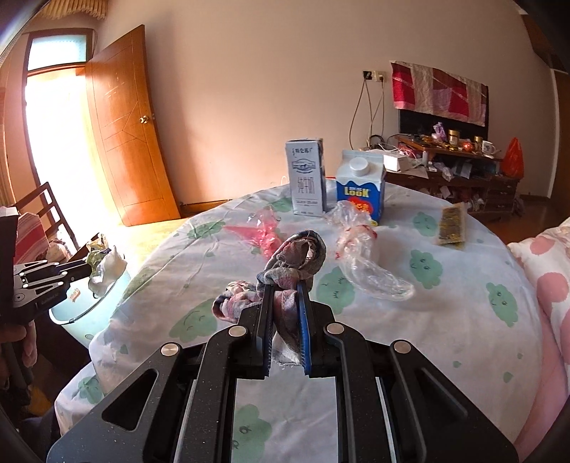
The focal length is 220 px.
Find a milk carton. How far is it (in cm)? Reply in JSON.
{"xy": [303, 153], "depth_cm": 32.3}
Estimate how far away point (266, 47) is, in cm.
116.8
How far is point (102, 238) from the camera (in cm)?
26.0
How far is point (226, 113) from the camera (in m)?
1.467
